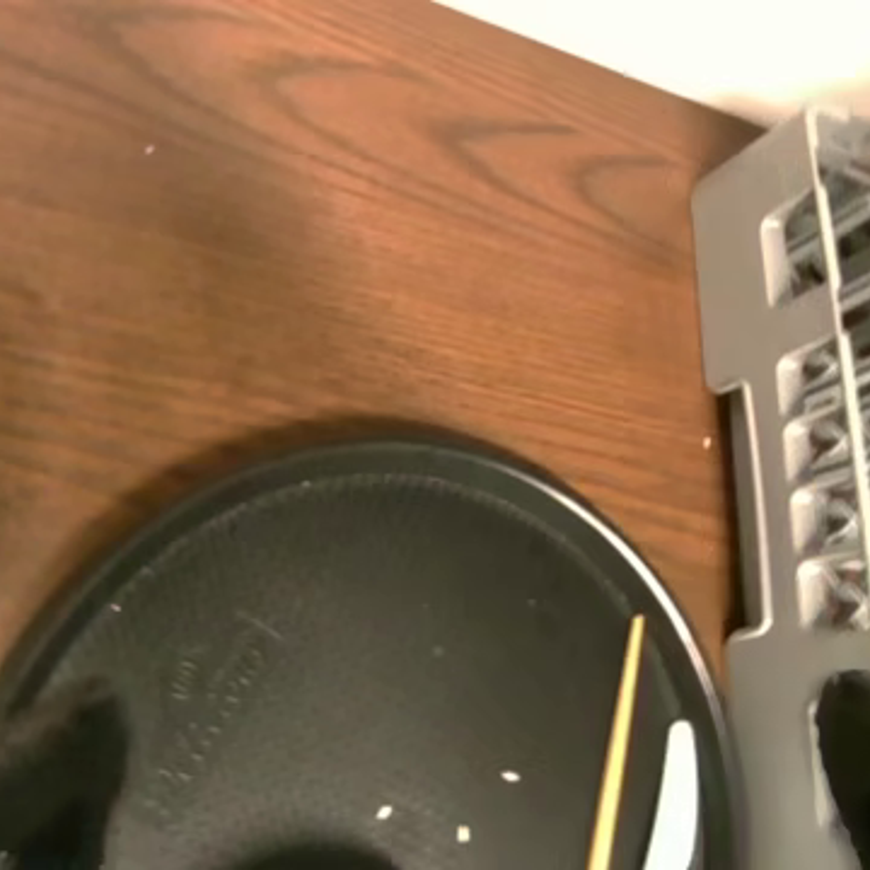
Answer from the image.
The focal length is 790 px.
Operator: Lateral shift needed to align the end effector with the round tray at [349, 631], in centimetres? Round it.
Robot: Close to 6 cm left.
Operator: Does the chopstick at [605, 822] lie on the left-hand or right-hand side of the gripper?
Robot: Right, judging by the image.
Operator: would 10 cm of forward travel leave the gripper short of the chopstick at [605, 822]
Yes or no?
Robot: Yes
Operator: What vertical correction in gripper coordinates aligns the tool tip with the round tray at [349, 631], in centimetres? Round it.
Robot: It's 17 cm down in the gripper's frame.
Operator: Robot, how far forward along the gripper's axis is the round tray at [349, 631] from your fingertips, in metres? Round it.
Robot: Around 0.21 m to go.
